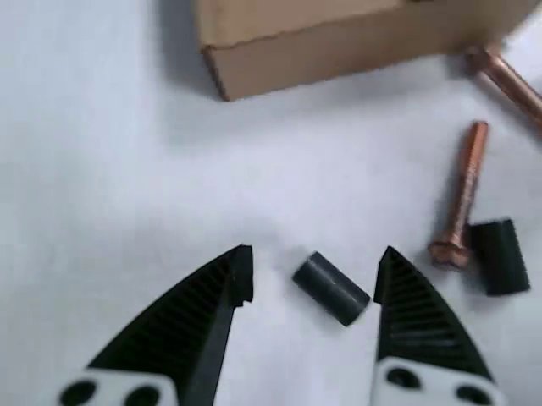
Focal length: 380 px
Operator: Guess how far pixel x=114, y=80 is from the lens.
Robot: 21.9cm
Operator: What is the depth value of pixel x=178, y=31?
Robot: 22.2cm
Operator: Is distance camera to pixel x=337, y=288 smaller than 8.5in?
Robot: yes
